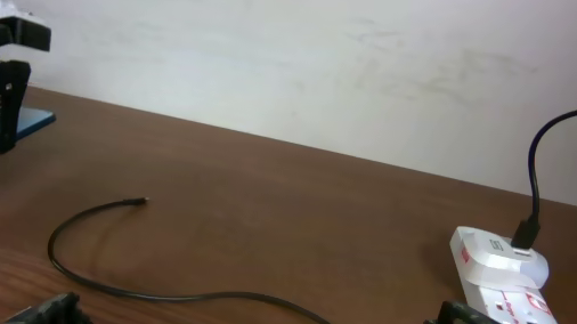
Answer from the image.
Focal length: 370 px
[request] Checking: how far is the white adapter at <504, 272> from my camera right now (cm)? Tell me briefly.
[reply] The white adapter at <504, 272> is at a depth of 32.4cm.
[request] Where does the white adapter at <504, 272> sit, left or right, with respect to the gripper? Tell me briefly.
[reply] Relative to the gripper, the white adapter at <504, 272> is on the right.
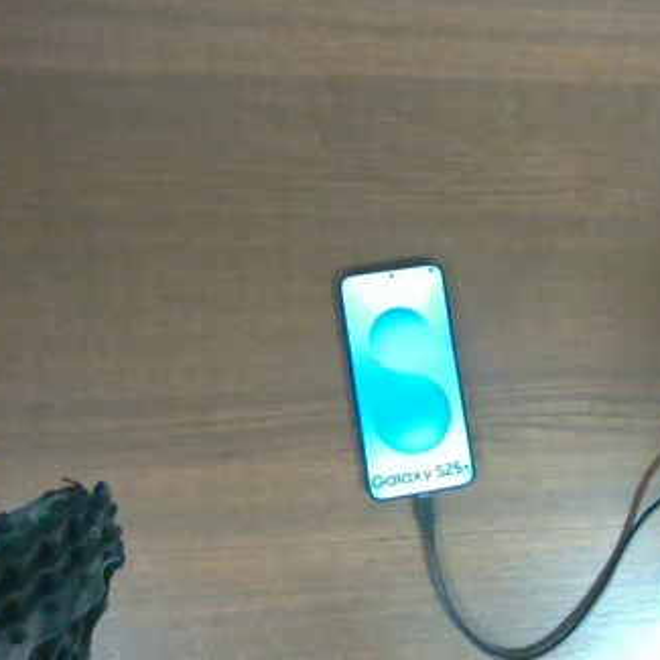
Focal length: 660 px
[request] Checking: how far is the phone from my camera right now (cm)? Tell me briefly.
[reply] The phone is at a depth of 46.0cm.
[request] Where does the phone sit, left or right, with respect to the gripper? Tell me briefly.
[reply] Relative to the gripper, the phone is on the left.
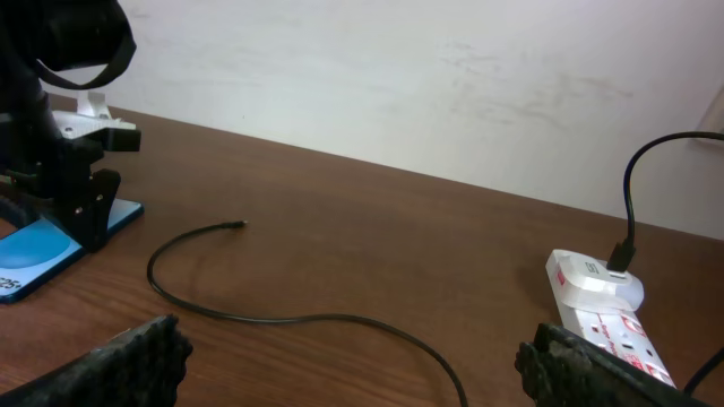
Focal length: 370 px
[request] Checking: how far is the white adapter at <600, 294> from my camera right now (cm)? Tell me briefly.
[reply] The white adapter at <600, 294> is at a depth of 32.4cm.
[request] Where does the white adapter at <600, 294> sit, left or right, with respect to the gripper? Tell me briefly.
[reply] Relative to the gripper, the white adapter at <600, 294> is on the right.
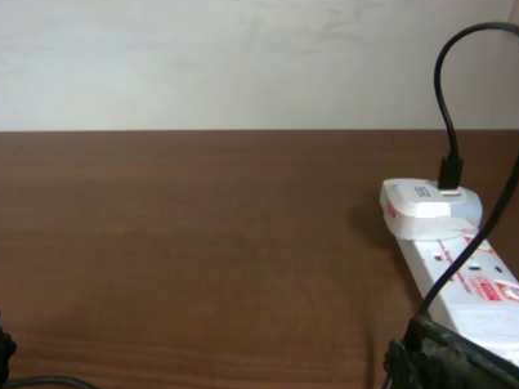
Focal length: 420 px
[request] Checking: how far is the white adapter at <484, 308> from my camera right now (cm)? Tell me briefly.
[reply] The white adapter at <484, 308> is at a depth of 27.8cm.
[request] Where does the white adapter at <484, 308> sit, left or right, with respect to the gripper? Tell me briefly.
[reply] Relative to the gripper, the white adapter at <484, 308> is on the right.
